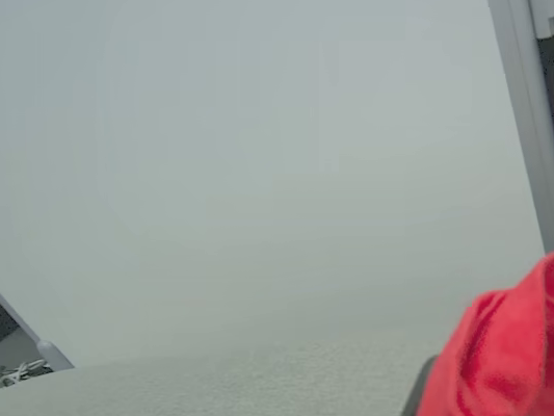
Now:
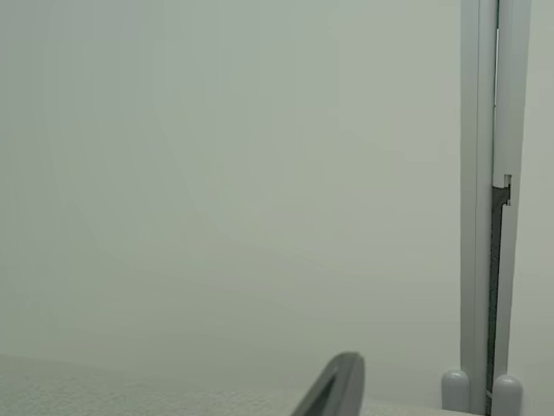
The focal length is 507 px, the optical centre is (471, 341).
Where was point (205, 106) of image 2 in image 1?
[201, 52]
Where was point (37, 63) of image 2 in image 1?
[34, 66]
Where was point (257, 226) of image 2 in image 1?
[293, 169]
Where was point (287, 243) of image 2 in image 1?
[329, 179]
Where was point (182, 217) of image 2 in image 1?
[220, 184]
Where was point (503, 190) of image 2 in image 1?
[552, 41]
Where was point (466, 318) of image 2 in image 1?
[539, 208]
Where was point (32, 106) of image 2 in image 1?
[46, 113]
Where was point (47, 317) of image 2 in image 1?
[137, 320]
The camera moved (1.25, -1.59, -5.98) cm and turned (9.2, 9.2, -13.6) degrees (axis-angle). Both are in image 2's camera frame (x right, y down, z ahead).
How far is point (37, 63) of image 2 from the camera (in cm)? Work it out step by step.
In image 1: (34, 66)
Lens distortion: too large to triangulate
Depth ~ 62.4 cm
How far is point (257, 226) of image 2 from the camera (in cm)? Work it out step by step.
In image 1: (293, 169)
Lens distortion: small
With the camera's turn undone = (293, 169) rotated by (-9.2, -9.2, 13.6) degrees = (245, 201)
Shift in y = 201 - 226 = -25 px
Pixels from centre = 201 - 341 = -140 px
Depth = (focal length * move down - pixels from centre * move ahead) / shift = (507 * (-1.59) - (-140) * (-5.98)) / (-25) = (-806.13 - 837.2) / (-25) = -1643.33 / (-25) = 65.7 cm
